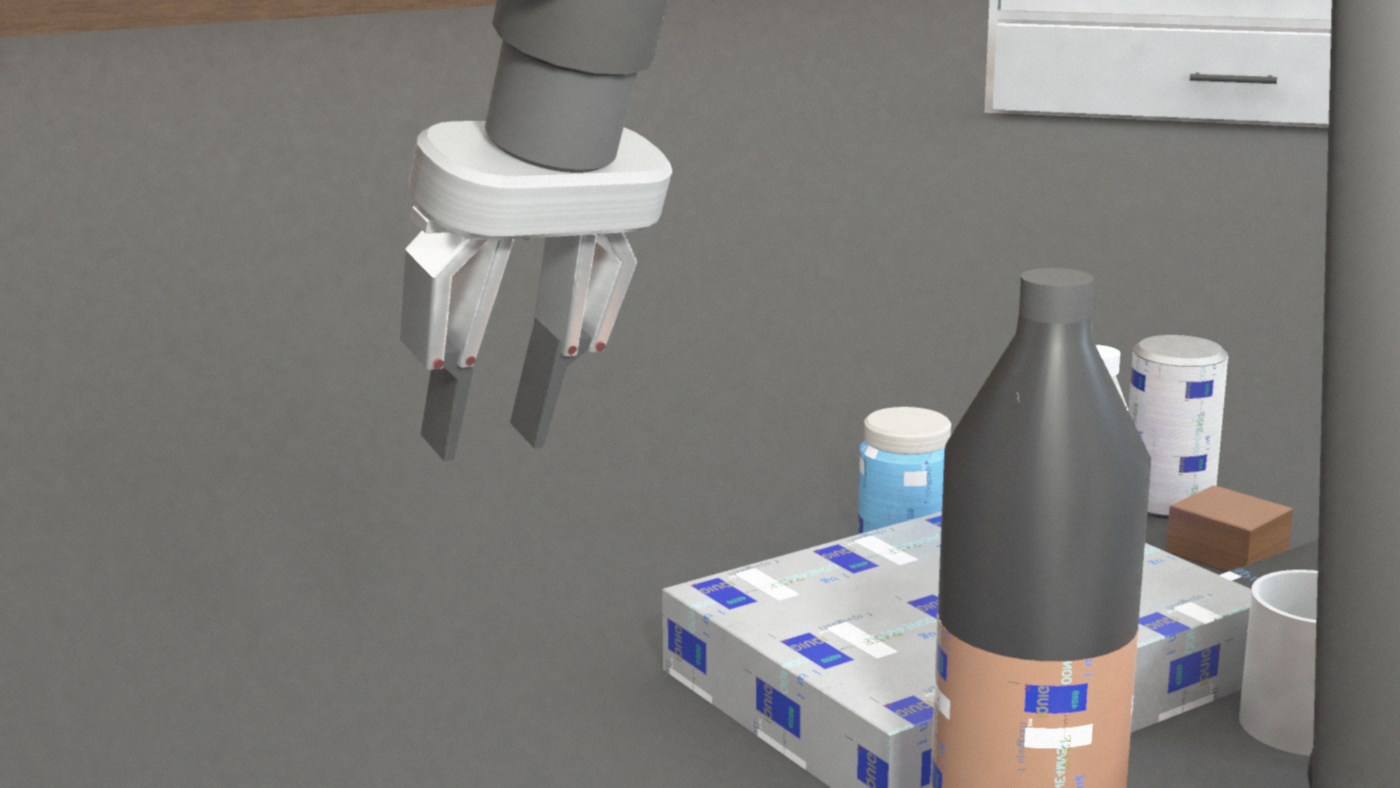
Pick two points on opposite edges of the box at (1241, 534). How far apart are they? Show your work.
Real size ~ 8.4 cm
Edge pixels: (1169, 513), (1288, 548)
Size in the image = sqrt((1288 - 1169)**2 + (548 - 513)**2) = 124 px
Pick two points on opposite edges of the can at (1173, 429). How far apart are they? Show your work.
Real size ~ 13.3 cm
Edge pixels: (1165, 518), (1182, 335)
Size in the image = sqrt((1182 - 1165)**2 + (518 - 335)**2) = 184 px
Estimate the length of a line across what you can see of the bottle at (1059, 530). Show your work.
Real size ~ 8.5 cm
Edge pixels: (941, 525), (1145, 534)
Size in the image = sqrt((1145 - 941)**2 + (534 - 525)**2) = 204 px
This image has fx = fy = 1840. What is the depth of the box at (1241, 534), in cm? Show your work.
Distance = focal length * real size / size in the image = 1840 * 8.4 / 124 = 124.6 cm
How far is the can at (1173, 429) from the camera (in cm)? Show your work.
Distance = focal length * real size / size in the image = 1840 * 13.3 / 184 = 133.0 cm
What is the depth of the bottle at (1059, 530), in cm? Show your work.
Distance = focal length * real size / size in the image = 1840 * 8.5 / 204 = 76.7 cm
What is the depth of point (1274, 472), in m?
1.421
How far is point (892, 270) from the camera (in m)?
2.012
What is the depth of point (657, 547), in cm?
128.7
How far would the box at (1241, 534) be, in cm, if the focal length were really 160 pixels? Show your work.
Distance = focal length * real size / size in the image = 160 * 8.4 / 124 = 10.8 cm
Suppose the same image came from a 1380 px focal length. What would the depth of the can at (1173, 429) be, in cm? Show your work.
Distance = focal length * real size / size in the image = 1380 * 13.3 / 184 = 99.8 cm
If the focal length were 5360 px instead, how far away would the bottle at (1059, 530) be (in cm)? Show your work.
Distance = focal length * real size / size in the image = 5360 * 8.5 / 204 = 223.3 cm
